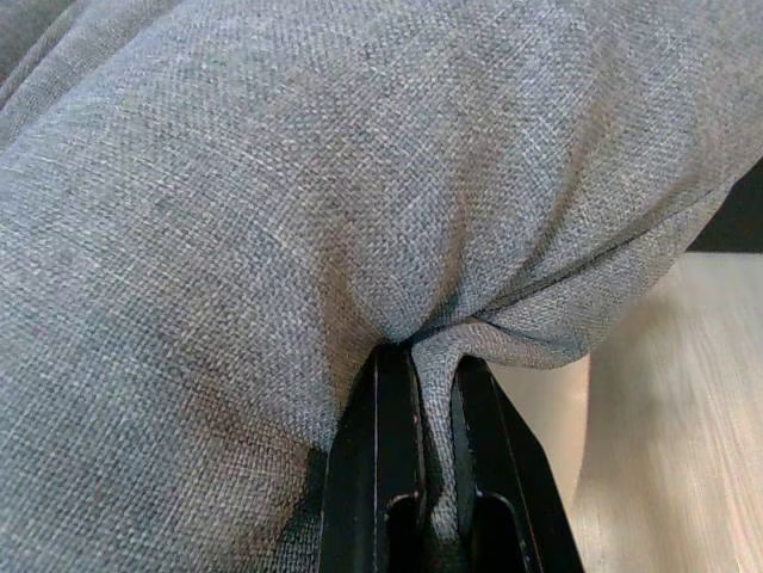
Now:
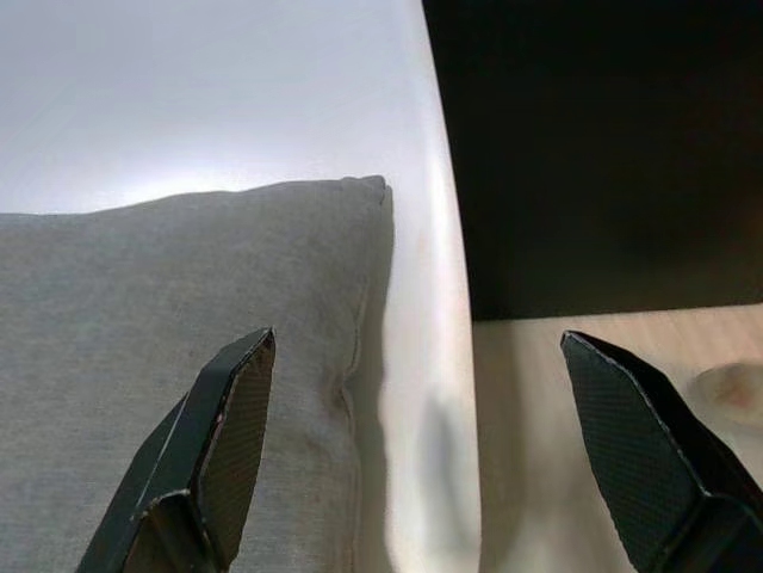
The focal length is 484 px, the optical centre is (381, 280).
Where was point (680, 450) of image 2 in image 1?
on the gripper
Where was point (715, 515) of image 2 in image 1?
on the gripper
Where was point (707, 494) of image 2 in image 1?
on the gripper
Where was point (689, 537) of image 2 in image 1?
on the gripper
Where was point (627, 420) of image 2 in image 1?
on the gripper
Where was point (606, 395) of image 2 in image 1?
on the gripper
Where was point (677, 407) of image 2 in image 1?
on the gripper
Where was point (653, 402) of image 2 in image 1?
on the gripper
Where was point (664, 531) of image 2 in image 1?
on the gripper
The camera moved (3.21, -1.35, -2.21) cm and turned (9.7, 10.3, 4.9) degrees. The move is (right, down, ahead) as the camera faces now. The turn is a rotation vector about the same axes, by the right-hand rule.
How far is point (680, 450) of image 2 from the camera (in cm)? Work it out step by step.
Match in image 1: it moves with the camera, so can't triangulate
Estimated depth ≈ 7.1 cm
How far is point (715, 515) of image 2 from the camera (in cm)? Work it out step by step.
Match in image 1: it moves with the camera, so can't triangulate
Estimated depth ≈ 6.7 cm
